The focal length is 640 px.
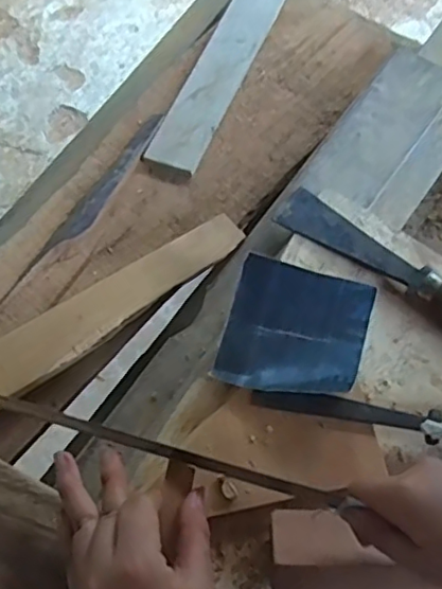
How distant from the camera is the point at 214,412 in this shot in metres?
0.441

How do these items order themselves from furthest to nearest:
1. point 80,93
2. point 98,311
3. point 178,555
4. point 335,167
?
1. point 80,93
2. point 335,167
3. point 98,311
4. point 178,555

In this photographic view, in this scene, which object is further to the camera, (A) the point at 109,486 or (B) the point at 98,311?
(B) the point at 98,311

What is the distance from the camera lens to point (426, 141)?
0.571 m

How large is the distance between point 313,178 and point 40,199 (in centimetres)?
25.6

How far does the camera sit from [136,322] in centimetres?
51.5

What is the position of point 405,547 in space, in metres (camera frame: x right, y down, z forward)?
(0.093, 0.127, 0.314)

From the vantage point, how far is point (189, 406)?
45.1 centimetres

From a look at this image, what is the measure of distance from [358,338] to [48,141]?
1.145 metres

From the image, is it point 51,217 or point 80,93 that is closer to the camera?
point 51,217

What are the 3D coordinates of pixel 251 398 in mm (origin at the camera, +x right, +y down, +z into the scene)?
(21, 73, 440)

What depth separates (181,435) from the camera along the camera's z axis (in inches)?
17.27

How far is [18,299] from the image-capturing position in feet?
1.754

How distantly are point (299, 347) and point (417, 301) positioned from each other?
0.096m

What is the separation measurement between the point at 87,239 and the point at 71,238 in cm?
1.4

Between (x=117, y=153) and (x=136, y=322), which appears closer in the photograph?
(x=136, y=322)

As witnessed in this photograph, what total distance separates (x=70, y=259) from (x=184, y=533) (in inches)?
11.52

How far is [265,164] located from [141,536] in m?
0.392

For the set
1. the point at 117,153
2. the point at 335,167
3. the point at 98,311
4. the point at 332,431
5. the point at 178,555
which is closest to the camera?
the point at 178,555

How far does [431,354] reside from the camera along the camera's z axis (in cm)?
46.4

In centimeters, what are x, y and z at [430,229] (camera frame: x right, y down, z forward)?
(19.5, -5.9, 60.9)

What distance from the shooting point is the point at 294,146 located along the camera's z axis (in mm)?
617

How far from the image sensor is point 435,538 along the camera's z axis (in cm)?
30.5
